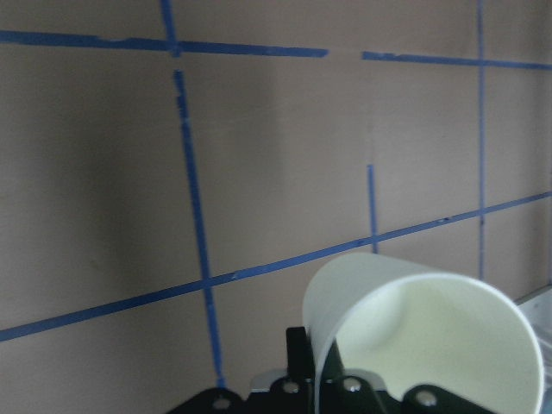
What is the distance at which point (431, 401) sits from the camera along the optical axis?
102 millimetres

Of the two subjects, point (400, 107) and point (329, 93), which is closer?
point (329, 93)

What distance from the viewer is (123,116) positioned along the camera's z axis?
358 millimetres

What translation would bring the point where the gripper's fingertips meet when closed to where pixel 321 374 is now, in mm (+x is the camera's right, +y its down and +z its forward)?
(1, -6, -37)

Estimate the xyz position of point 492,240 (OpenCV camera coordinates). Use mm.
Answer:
(370, 55, 692)

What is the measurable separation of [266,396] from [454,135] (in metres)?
0.58

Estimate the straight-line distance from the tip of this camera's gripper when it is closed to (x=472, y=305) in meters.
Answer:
0.07

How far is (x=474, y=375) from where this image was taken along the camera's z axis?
163 mm

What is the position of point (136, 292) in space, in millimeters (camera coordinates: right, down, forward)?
(-136, 81, 385)

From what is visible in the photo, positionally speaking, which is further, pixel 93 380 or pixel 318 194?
pixel 318 194

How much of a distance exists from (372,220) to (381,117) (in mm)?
135

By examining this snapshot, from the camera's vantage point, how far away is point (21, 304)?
336mm

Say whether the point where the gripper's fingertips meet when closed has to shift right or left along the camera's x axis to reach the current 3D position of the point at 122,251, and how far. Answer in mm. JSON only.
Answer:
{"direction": "left", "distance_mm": 157}

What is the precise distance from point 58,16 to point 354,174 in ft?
1.15

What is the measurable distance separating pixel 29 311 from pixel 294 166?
0.29 metres

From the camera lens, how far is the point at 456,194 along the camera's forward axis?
0.62 metres

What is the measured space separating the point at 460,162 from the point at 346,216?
23.8 centimetres

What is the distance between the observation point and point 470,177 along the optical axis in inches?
25.13

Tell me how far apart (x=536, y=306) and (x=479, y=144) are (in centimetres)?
37.6

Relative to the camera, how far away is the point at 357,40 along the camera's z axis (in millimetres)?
486

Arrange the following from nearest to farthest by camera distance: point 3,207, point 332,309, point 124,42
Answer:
point 332,309
point 3,207
point 124,42

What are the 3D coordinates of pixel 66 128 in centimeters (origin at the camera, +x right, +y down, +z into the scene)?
(-17.8, -6.8, 33.7)

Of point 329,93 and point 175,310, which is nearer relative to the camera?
point 175,310

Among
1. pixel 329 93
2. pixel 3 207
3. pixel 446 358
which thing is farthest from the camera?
pixel 329 93

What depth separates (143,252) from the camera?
0.38 meters

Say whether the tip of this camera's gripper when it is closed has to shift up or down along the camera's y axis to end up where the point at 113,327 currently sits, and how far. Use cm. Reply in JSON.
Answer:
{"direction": "down", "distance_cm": 5.5}

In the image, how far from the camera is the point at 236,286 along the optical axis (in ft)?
1.45
